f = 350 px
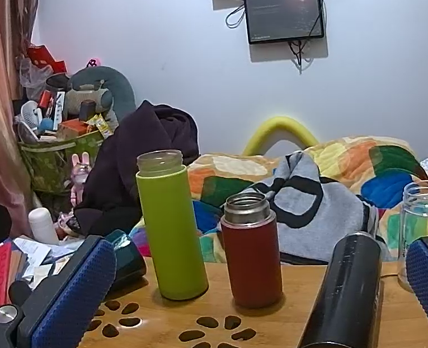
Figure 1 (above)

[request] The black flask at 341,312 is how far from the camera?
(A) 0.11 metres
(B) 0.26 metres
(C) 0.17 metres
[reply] B
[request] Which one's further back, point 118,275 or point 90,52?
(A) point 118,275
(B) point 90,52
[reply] B
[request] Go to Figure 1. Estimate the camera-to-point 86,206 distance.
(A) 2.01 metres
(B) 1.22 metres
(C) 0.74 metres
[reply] B
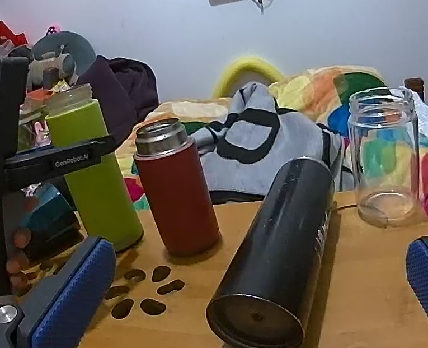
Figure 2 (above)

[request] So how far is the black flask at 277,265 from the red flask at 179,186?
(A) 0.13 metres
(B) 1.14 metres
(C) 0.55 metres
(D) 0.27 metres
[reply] A
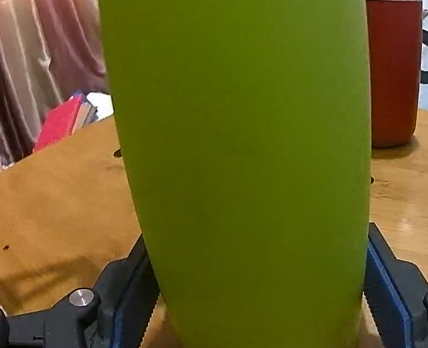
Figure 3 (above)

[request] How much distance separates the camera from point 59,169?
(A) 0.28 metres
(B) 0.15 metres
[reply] A
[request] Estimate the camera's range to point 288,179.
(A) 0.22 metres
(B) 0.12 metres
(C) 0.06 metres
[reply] C
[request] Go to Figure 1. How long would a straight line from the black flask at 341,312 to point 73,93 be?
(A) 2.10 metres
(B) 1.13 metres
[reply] A
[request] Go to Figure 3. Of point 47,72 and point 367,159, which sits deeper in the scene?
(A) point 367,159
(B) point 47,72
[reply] B
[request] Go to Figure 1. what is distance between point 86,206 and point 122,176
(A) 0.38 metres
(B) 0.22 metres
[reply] B
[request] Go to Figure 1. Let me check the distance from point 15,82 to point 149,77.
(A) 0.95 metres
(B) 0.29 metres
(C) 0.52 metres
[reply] A
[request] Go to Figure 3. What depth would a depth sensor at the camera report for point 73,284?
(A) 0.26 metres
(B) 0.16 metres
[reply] B
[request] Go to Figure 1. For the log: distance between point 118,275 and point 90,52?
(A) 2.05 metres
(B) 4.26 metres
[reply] A
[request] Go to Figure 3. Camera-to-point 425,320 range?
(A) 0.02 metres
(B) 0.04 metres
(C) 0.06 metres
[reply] C
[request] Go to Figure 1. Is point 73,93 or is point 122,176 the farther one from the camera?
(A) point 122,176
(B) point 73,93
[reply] B
